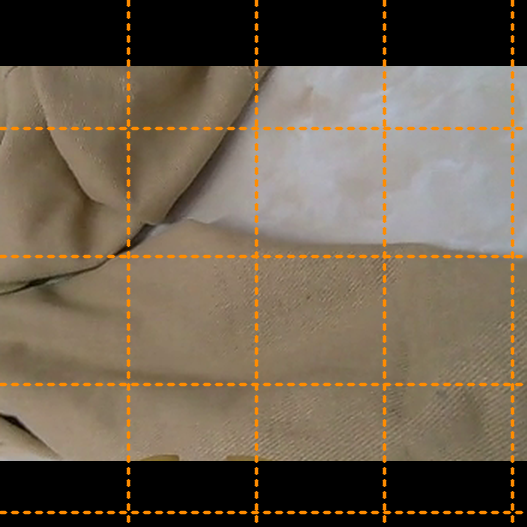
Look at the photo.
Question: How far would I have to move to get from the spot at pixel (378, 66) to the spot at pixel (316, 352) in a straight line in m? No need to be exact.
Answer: ~0.11 m

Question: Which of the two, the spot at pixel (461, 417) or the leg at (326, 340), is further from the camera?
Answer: The leg at (326, 340)

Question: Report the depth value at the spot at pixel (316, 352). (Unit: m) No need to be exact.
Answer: ~0.23 m

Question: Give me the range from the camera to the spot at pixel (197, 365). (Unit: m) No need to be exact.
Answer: ~0.26 m

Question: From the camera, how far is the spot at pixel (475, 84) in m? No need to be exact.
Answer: ~0.22 m

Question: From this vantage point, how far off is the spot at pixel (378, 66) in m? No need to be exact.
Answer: ~0.24 m

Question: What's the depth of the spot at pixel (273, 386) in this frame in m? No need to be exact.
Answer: ~0.23 m

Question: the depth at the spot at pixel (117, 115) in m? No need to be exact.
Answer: ~0.26 m

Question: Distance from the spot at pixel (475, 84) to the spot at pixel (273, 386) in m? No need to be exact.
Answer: ~0.13 m

